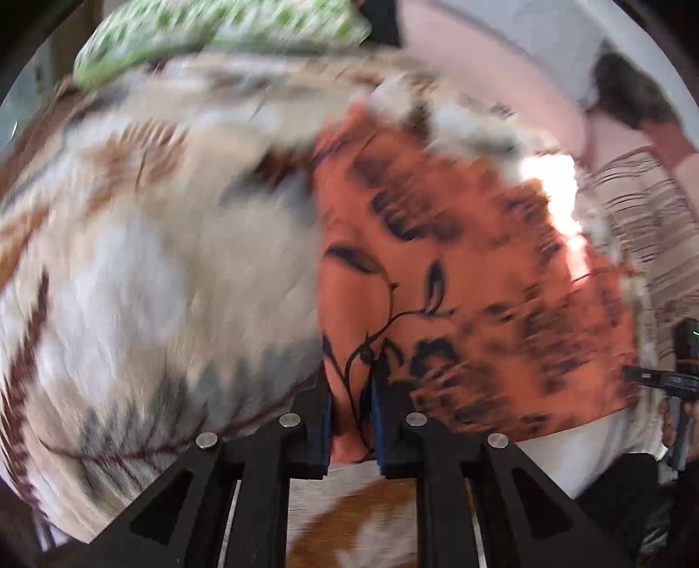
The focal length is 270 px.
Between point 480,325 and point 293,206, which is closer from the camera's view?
point 480,325

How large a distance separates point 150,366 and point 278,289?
7.9 centimetres

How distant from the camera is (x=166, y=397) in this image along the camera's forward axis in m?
0.099

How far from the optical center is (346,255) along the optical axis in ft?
0.368

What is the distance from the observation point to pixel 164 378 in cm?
10.2

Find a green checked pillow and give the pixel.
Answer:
(209,31)

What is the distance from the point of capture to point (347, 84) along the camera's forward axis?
0.264m

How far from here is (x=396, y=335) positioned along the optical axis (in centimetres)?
11.8

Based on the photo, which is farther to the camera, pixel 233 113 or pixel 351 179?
pixel 233 113

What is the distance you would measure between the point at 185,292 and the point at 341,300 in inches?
3.27

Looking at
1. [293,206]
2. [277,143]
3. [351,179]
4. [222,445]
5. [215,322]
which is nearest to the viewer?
[222,445]

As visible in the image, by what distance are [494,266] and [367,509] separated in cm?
16.4

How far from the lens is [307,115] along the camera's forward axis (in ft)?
0.725

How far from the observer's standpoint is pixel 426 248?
14.1cm

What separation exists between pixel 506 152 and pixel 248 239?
430mm

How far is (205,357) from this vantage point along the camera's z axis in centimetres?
11.3

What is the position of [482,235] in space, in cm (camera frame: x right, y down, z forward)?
(9.2, -4.5, 16.4)

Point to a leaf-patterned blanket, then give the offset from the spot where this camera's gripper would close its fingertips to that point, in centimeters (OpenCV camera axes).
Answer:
[153, 261], offset (-10.4, -5.6, -1.6)

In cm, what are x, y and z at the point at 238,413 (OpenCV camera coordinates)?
(-5.1, 5.2, 10.9)

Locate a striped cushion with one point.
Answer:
(633,209)
